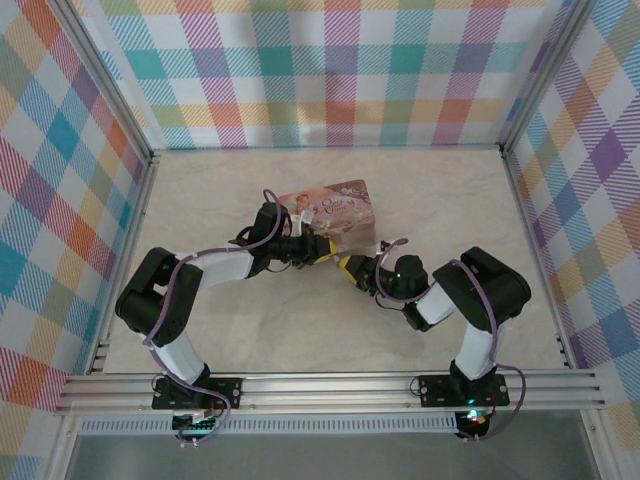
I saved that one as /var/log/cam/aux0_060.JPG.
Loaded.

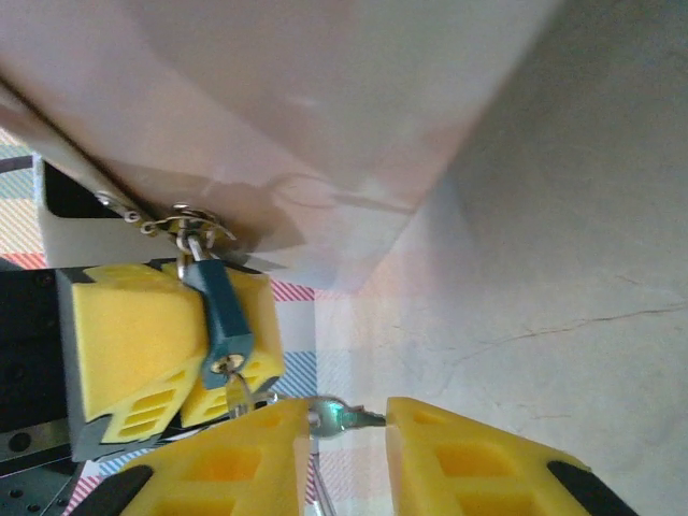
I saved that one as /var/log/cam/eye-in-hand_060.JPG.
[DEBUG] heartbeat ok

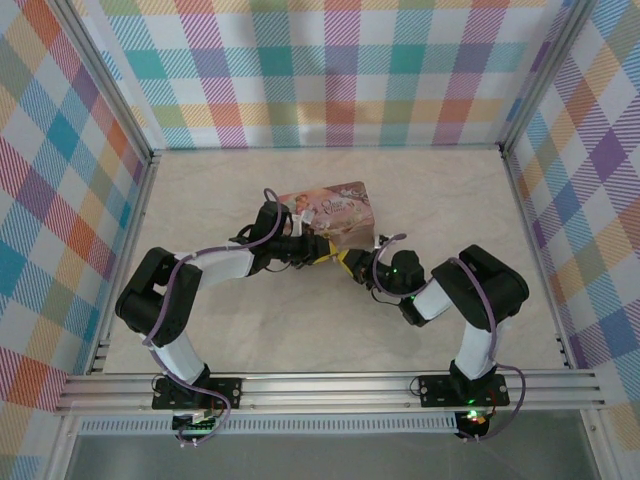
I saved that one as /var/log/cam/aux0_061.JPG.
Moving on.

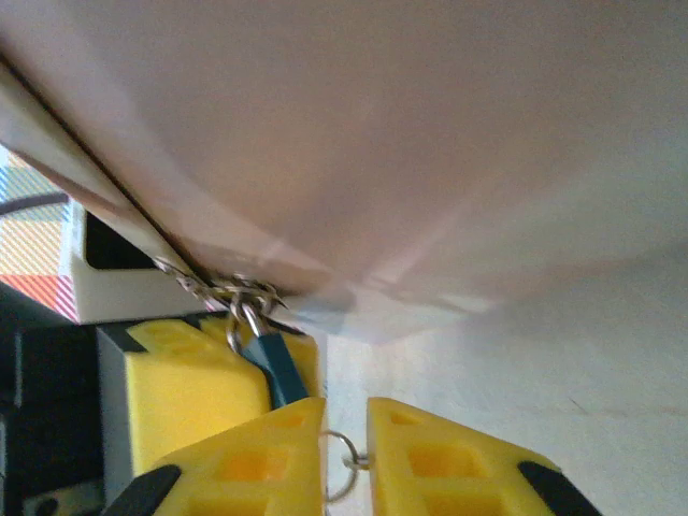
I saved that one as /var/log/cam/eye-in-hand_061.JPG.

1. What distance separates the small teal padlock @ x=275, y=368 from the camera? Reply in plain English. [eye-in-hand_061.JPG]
Looks like 100 mm.
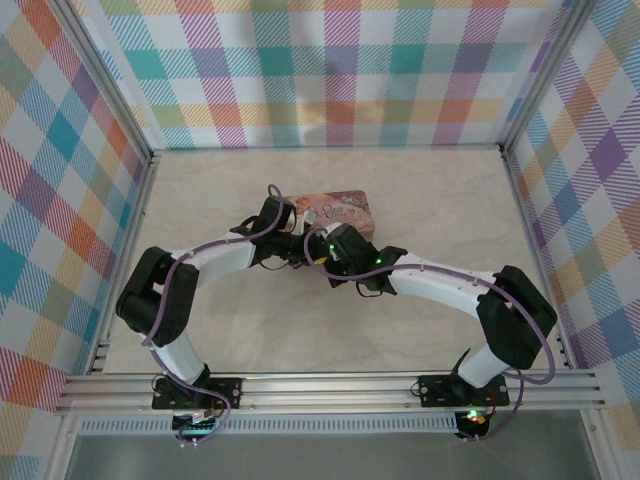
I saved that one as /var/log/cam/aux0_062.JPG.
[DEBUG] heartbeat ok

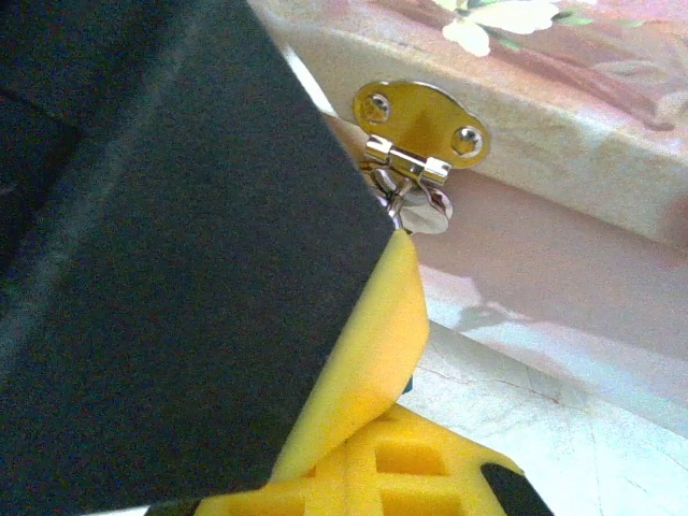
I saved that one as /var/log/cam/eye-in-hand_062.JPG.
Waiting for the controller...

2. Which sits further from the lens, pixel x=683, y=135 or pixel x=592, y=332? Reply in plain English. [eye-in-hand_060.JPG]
The farther one is pixel x=592, y=332.
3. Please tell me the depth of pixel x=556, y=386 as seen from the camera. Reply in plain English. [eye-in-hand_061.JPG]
Maybe 157 mm.
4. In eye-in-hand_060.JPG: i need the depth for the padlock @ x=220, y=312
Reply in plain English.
The depth is 100 mm.
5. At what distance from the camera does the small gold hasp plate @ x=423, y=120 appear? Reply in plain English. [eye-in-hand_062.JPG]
It's about 77 mm away.
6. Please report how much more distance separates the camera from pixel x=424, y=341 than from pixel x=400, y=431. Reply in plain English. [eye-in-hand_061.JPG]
Depth difference is 210 mm.
